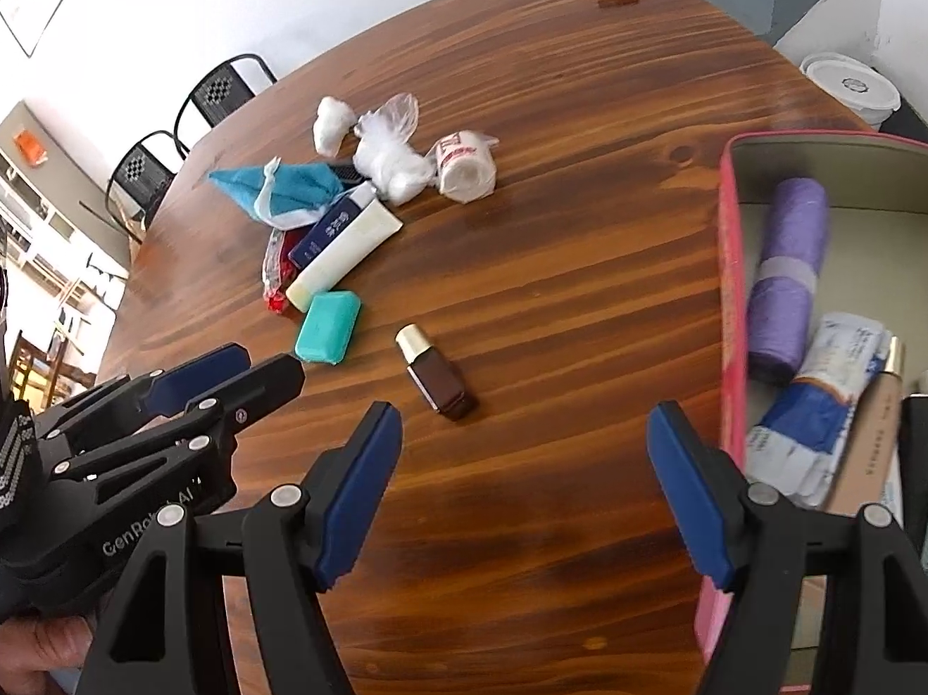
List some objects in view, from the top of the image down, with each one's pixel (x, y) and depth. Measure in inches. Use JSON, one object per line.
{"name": "black folding chair", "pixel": [223, 90], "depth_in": 59.6}
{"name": "white plastic-wrapped roll", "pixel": [466, 167], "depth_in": 11.0}
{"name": "blue drawstring pouch", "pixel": [277, 195], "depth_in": 12.0}
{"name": "white tube", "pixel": [374, 224], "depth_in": 12.1}
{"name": "red package", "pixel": [279, 271], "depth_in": 12.1}
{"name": "purple trash bag roll", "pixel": [779, 309], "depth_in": 6.6}
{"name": "teal soap box", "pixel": [324, 335], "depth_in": 10.3}
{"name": "dark red bottle", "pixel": [436, 378], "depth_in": 8.6}
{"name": "blue white tissue pack", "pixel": [796, 448], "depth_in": 5.0}
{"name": "beige cosmetic tube", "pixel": [861, 477], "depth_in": 4.7}

